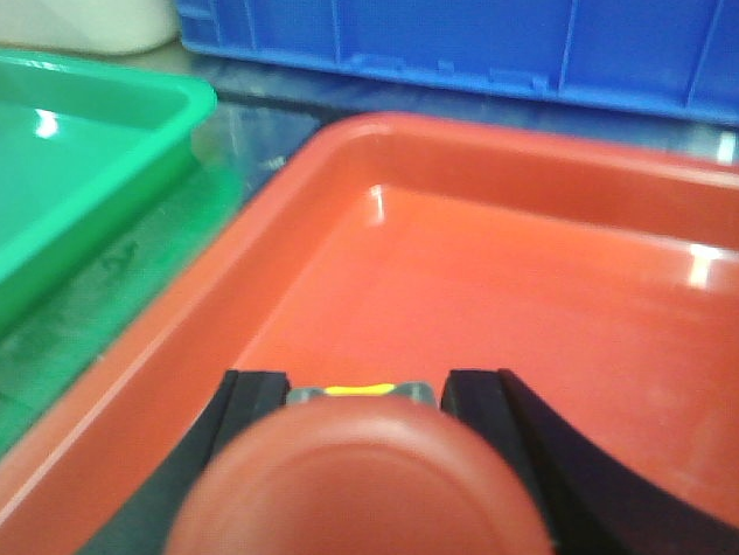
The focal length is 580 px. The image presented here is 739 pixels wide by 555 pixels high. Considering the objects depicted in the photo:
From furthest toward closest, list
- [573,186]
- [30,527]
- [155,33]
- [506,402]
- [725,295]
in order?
[155,33], [573,186], [725,295], [30,527], [506,402]

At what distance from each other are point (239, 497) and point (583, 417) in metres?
0.149

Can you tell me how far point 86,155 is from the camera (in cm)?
33.0

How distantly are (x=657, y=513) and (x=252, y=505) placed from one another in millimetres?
49

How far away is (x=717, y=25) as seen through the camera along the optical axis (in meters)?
0.275

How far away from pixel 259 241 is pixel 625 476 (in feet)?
0.558

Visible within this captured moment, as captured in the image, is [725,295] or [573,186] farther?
[573,186]

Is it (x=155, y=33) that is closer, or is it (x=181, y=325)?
(x=181, y=325)

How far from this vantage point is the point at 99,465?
0.173 metres

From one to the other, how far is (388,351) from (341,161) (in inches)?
3.94

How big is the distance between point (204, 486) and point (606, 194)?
216mm

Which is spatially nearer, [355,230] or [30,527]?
[30,527]

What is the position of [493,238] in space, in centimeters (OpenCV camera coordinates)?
(5.4, -1.7, 25.3)

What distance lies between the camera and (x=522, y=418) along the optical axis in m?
0.100

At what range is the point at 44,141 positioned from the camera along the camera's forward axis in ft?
1.136

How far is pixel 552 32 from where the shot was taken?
0.310m

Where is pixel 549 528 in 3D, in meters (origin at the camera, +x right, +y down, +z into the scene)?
(0.024, 0.034, 0.080)

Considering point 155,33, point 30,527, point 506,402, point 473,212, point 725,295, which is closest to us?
point 506,402

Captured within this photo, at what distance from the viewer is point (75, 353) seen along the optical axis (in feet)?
0.755

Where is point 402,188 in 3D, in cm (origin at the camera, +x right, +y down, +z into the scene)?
(1.6, -4.3, 28.0)

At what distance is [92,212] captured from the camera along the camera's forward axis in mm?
250

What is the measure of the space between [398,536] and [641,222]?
0.214m

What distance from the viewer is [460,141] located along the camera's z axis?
26.0 centimetres
